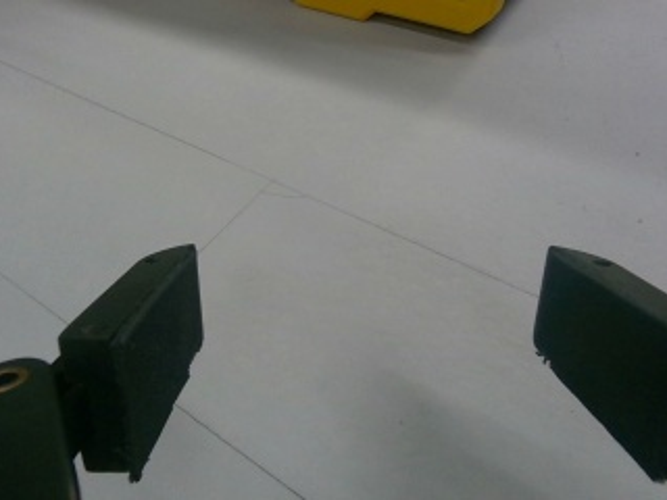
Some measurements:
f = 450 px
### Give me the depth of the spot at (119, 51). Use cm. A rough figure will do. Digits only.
26

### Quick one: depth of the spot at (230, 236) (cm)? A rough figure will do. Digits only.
17

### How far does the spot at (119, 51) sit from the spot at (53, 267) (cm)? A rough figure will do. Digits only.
16

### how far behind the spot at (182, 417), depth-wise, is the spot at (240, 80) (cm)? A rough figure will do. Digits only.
11

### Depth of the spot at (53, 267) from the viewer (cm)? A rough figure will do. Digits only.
16

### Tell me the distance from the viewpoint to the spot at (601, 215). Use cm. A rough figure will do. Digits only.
18

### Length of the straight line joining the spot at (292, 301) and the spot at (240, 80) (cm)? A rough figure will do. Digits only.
14

